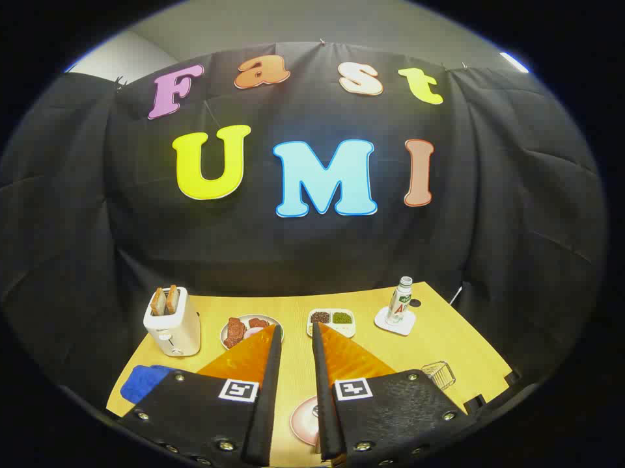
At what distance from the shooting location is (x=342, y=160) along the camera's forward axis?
659 millimetres

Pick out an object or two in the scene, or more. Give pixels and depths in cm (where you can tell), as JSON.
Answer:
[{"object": "pink plate", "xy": [304, 418]}, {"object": "wire cutlery holder", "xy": [439, 373]}, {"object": "blue cloth", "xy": [144, 382]}, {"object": "wooden table", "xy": [444, 338], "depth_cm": 52.3}, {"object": "white toaster", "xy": [172, 325], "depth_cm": 38.5}, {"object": "white coaster", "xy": [394, 323], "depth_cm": 61.0}]

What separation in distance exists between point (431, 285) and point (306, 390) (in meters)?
0.837

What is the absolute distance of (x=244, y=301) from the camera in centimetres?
74.1

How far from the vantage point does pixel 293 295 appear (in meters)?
0.813

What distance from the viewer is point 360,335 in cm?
58.5

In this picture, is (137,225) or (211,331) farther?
(137,225)

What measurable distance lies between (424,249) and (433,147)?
1.665 ft

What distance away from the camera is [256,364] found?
0.285 feet

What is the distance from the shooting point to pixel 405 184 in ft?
2.357

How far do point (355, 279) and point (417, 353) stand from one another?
1.438 ft

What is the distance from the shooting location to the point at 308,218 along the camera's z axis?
0.715 meters

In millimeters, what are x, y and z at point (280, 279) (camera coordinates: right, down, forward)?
(-122, 198, 779)

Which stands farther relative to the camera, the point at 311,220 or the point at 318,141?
the point at 311,220

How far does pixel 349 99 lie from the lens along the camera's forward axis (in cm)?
58.2

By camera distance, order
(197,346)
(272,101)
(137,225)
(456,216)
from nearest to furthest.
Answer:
(197,346) → (272,101) → (137,225) → (456,216)

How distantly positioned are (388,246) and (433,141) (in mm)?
540

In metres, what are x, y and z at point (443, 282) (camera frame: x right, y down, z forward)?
(0.684, 0.282, 0.904)
